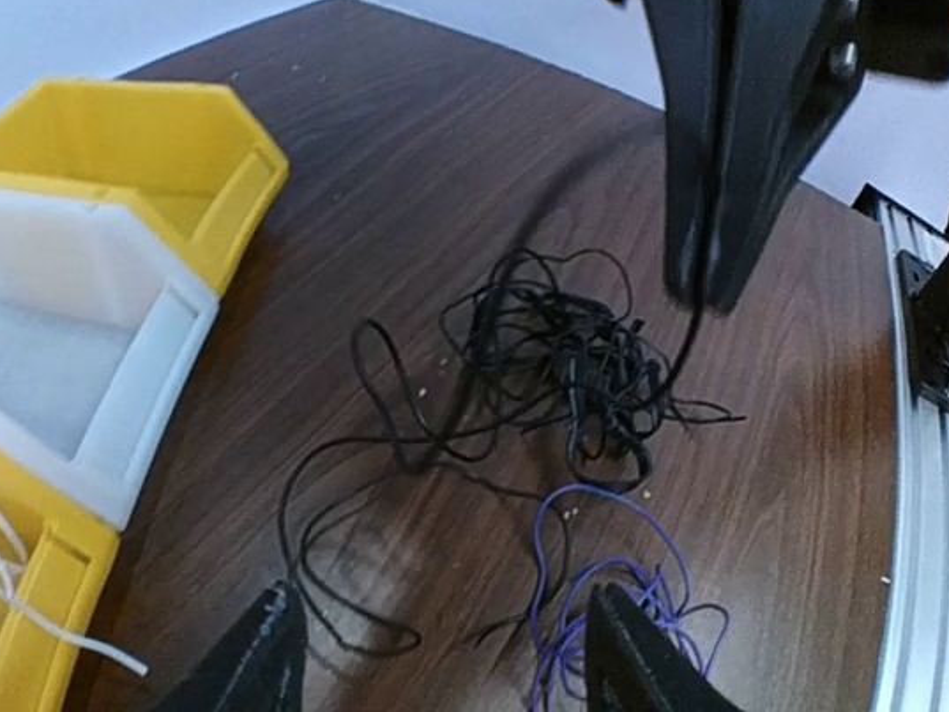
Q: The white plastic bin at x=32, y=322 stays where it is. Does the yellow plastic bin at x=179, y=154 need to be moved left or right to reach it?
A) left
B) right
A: A)
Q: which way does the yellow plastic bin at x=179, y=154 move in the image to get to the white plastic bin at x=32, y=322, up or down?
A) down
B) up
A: A)
